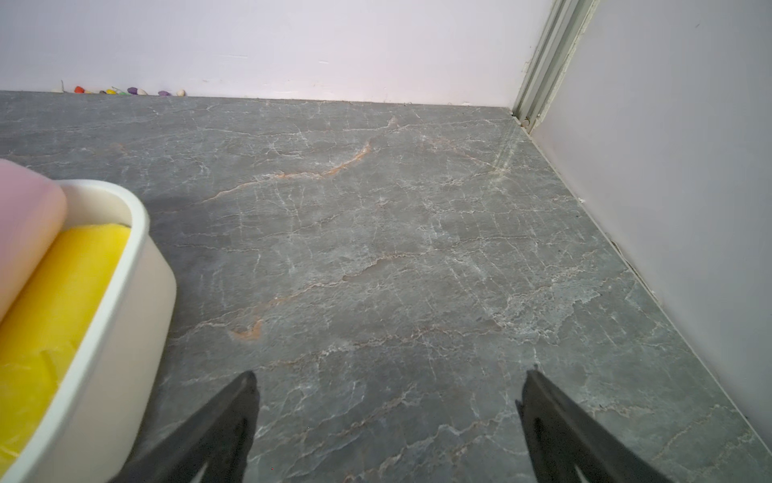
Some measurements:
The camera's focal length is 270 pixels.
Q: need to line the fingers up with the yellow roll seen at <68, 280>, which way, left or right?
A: left
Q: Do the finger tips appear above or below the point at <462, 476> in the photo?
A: above
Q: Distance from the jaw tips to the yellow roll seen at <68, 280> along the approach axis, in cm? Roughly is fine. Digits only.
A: 5
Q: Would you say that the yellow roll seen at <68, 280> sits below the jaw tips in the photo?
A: no
